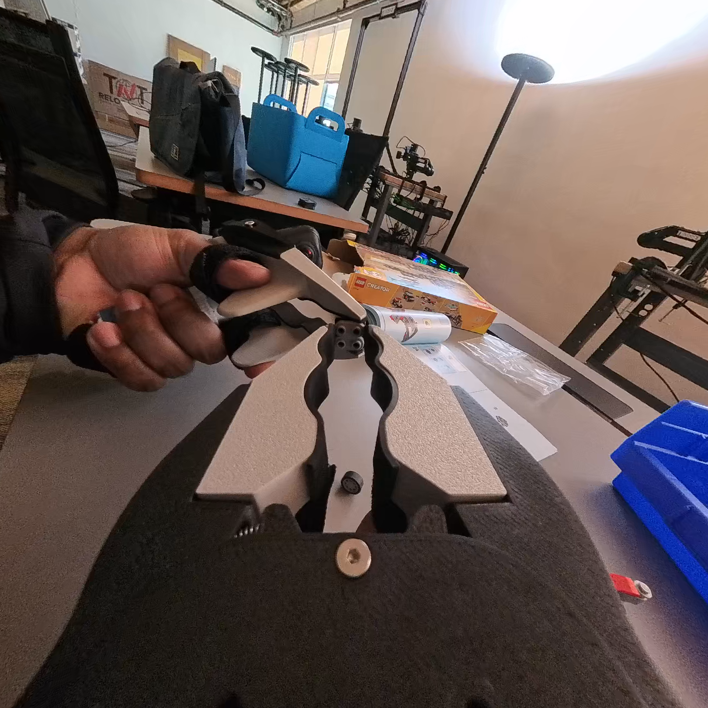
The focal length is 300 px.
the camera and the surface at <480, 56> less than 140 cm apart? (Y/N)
N
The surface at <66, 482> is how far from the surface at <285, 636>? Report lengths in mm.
Best guess: 183 mm.
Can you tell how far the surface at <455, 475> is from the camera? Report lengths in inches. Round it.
It's roughly 3 in from the lens.
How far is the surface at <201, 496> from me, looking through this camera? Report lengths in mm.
Somewhere near 63 mm.
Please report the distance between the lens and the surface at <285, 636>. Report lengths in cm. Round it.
Depth: 4 cm.
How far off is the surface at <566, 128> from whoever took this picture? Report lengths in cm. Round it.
Close to 231 cm.
